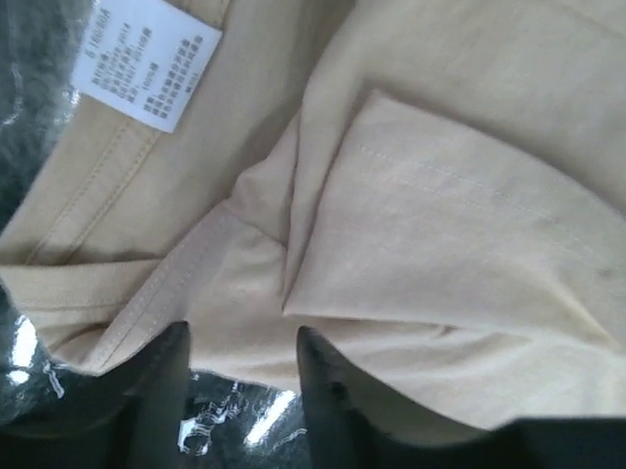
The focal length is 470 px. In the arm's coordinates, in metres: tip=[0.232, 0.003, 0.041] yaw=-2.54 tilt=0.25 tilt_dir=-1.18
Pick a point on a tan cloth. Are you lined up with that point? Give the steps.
Tan cloth: pixel (432, 216)
Spot straight below the gripper: (241, 298)
Gap right in the image ≈ 0.063 m
Gap up in the image ≈ 0.030 m
Image right, in the arm's axes = (cos(yaw), sin(yaw)) = (cos(-2.54), sin(-2.54)) = (-0.824, -0.566)
Image up, in the arm's axes = (-sin(yaw), cos(yaw)) = (0.566, -0.824)
Move = gap right × image right + gap up × image up = 0.063 × (-0.824, -0.566) + 0.030 × (0.566, -0.824) = (-0.035, -0.060) m
Target = tip + move = (0.232, 0.003) + (-0.035, -0.060) = (0.197, -0.057) m
Distance to move = √((-0.035)² + (-0.060)²) = 0.069 m
Lined up (within 0.02 m)? 0.069 ≥ 0.02, so no
